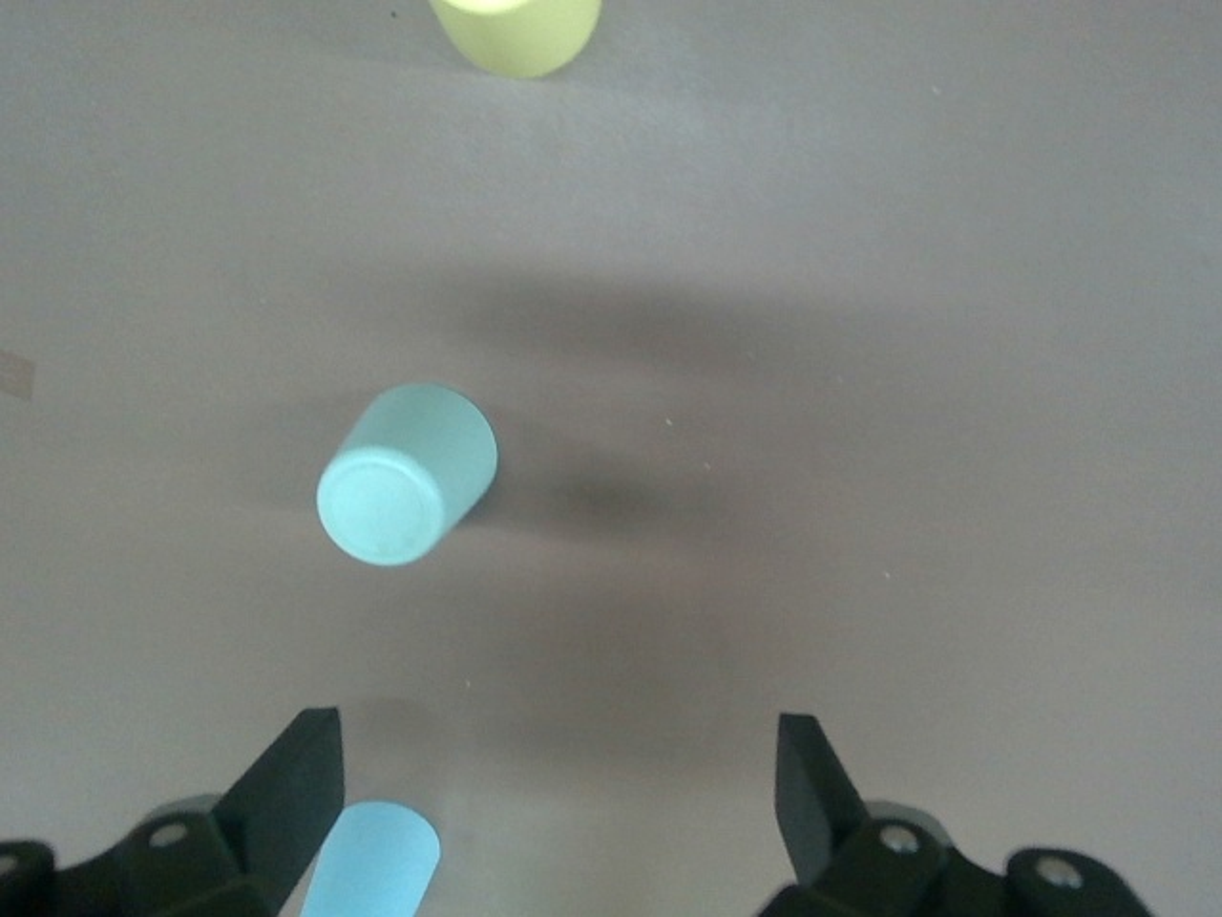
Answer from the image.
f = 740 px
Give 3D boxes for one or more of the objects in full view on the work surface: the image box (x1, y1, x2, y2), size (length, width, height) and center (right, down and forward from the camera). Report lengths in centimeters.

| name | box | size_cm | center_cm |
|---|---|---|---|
| light blue cup | [317, 384, 498, 565] | [6.4, 6.3, 8.4] | [-9.6, 0.1, 35.6] |

